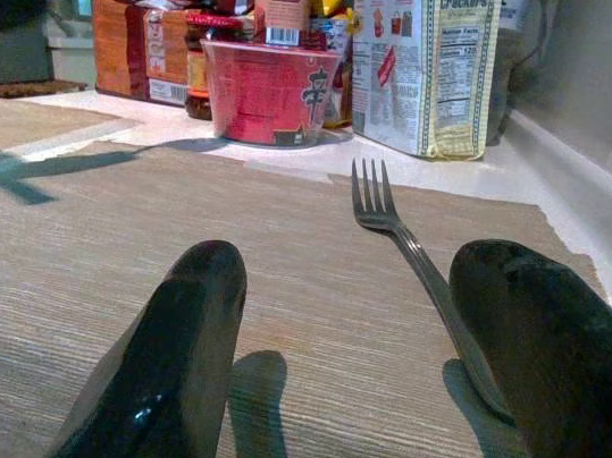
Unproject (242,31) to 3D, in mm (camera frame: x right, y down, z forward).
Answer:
(-69, -214, 491)

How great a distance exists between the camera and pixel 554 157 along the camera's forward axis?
1.185ft

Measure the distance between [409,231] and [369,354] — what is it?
104mm

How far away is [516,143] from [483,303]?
17.46 inches

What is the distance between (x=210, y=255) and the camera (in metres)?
0.10

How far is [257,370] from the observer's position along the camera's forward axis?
5.28 inches

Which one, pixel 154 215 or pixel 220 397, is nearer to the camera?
pixel 220 397

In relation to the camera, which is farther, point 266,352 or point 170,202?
point 170,202

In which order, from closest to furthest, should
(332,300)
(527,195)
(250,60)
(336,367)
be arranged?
(336,367)
(332,300)
(527,195)
(250,60)

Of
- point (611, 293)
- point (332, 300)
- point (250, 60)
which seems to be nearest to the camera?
point (332, 300)

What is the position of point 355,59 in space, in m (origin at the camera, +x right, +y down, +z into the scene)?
(0.052, -0.178, 0.475)

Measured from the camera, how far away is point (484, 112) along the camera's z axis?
1.377ft

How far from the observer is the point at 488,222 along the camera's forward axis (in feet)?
0.86

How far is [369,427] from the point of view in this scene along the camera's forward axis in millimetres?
118

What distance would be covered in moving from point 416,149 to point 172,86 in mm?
312

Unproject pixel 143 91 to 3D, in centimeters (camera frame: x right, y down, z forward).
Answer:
(-20.2, -17.2, 57.0)

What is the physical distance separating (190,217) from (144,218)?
0.072 feet

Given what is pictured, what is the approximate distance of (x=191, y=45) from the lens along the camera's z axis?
1.580 feet

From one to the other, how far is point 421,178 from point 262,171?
4.93 inches

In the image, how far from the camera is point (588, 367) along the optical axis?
61mm

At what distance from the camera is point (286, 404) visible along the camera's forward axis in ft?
0.41

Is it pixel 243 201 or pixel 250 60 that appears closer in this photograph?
pixel 243 201

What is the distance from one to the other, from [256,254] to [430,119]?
0.26 meters
